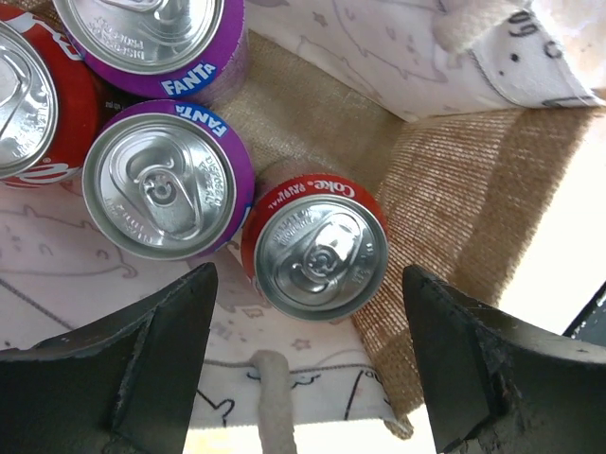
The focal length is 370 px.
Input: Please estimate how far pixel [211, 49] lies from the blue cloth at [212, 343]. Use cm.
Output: There isn't a blue cloth in this view.
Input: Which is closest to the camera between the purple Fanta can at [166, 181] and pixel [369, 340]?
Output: the purple Fanta can at [166, 181]
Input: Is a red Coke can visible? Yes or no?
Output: yes
